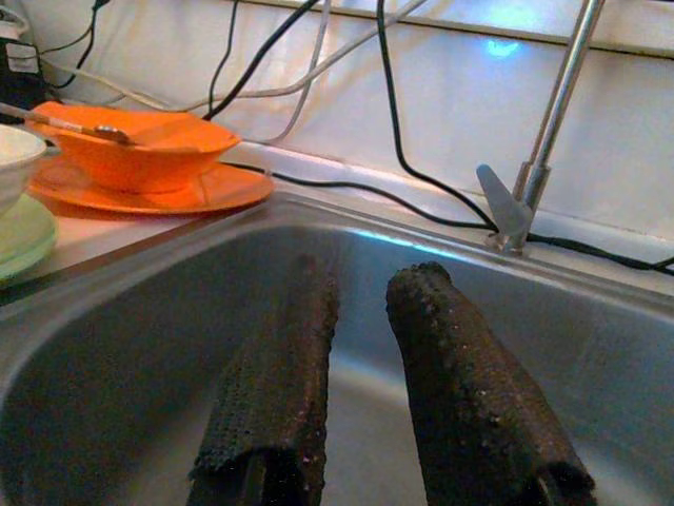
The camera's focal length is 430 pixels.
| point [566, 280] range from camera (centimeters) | 37.6 |
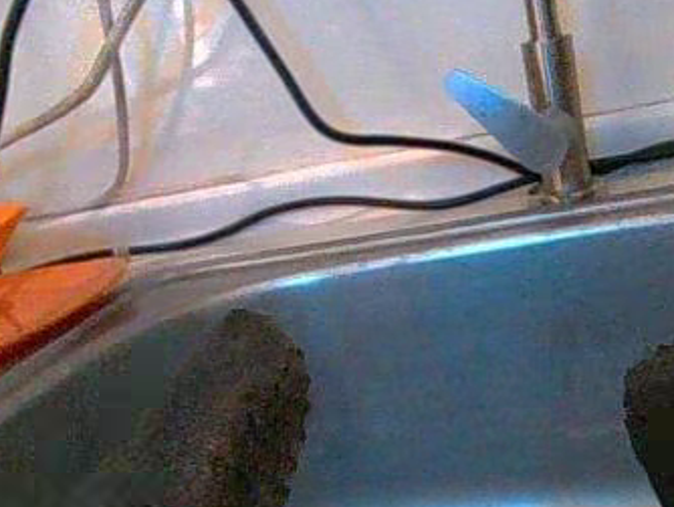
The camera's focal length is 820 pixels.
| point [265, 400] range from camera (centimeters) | 8.2 |
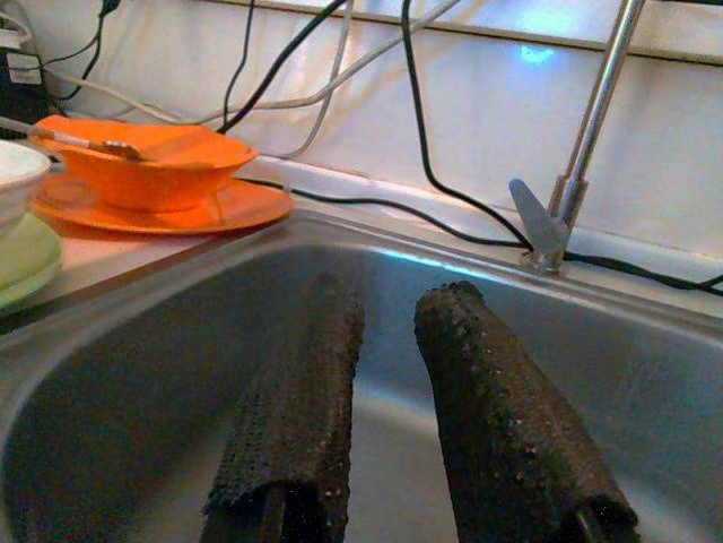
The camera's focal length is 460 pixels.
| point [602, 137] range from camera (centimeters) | 42.2 |
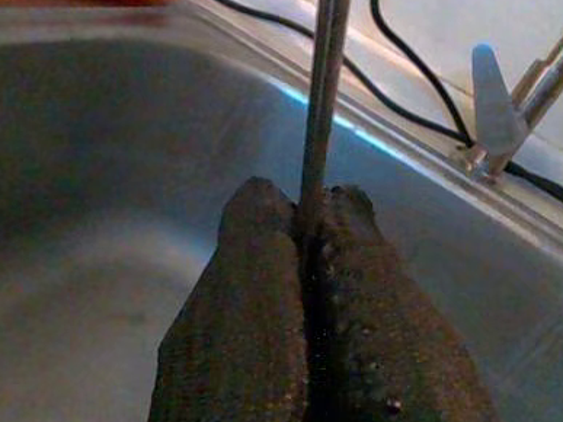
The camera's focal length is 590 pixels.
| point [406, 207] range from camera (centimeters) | 39.7 |
